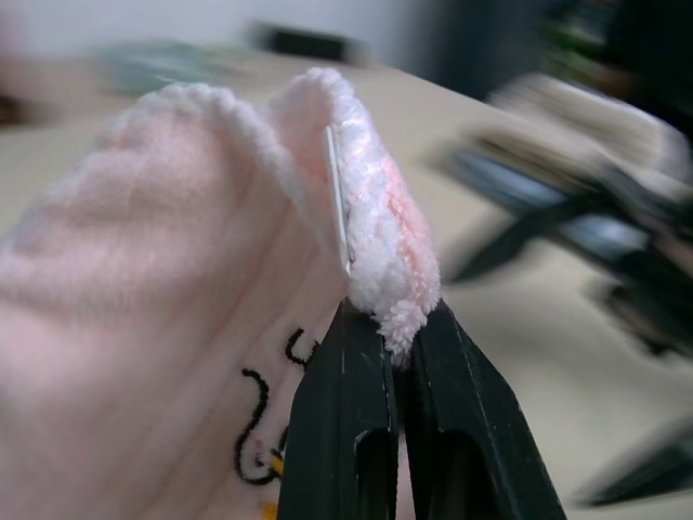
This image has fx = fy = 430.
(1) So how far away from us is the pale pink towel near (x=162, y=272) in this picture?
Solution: 12.6 cm or so.
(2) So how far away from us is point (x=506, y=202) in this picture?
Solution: 43.4 cm or so.
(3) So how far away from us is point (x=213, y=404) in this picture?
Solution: 12.1 cm or so.
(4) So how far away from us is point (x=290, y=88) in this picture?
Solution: 11.0 cm or so.
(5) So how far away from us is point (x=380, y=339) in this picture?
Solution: 6.8 cm or so.
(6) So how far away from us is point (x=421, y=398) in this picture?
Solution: 6.4 cm or so.
